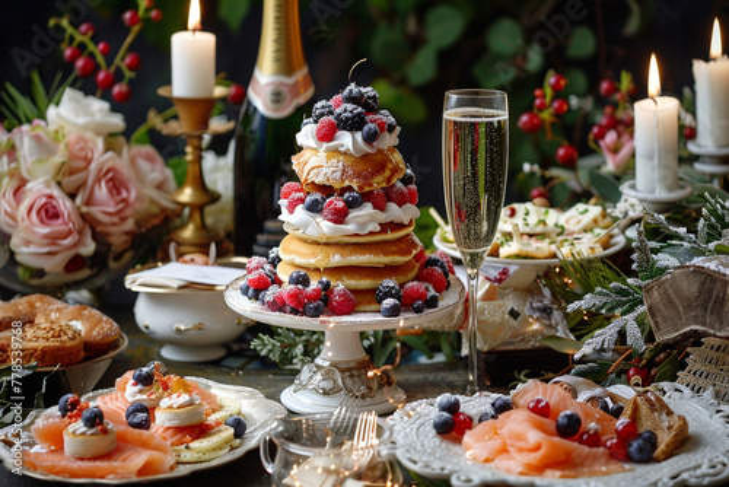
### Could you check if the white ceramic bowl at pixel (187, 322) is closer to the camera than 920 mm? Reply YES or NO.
NO

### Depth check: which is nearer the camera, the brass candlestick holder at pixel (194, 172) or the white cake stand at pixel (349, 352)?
The white cake stand

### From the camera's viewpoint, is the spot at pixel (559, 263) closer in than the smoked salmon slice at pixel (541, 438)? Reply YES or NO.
NO

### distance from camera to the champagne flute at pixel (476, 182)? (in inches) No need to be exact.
About 47 in

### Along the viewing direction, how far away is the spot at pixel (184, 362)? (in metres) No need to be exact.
About 1.36 m

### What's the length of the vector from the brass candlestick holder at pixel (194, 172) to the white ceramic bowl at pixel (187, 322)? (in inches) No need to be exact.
About 7 in

